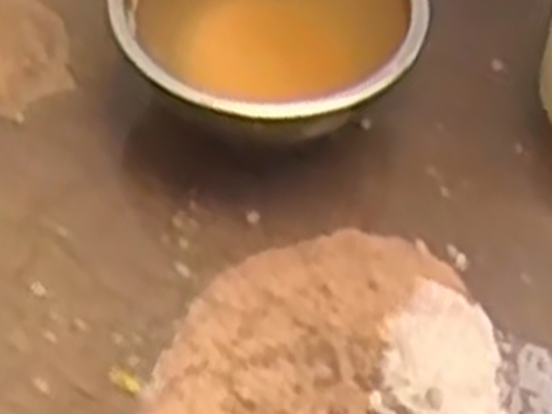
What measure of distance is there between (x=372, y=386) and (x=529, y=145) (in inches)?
7.05

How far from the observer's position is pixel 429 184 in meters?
0.699

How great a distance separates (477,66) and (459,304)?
0.158 m

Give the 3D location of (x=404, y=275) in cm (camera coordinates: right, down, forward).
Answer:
(6.8, 3.6, 67.2)

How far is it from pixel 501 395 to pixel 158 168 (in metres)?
0.227

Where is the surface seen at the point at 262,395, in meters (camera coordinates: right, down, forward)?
(-0.007, 0.093, 0.631)

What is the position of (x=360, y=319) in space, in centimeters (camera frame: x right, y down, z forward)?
(4.3, 5.8, 65.9)

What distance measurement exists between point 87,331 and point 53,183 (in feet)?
0.304

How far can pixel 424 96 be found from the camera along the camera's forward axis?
0.723m

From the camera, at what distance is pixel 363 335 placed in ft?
2.143

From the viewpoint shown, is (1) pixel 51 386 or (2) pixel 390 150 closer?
(1) pixel 51 386

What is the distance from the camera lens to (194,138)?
0.700 m

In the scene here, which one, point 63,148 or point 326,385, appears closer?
point 326,385

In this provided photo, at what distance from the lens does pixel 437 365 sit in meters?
0.643

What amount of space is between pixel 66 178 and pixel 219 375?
14.4 centimetres

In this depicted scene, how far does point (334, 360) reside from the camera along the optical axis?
0.644m

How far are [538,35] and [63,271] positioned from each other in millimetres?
316

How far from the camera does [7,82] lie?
739 millimetres

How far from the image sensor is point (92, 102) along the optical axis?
0.730 meters

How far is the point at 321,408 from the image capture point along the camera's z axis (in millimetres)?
629
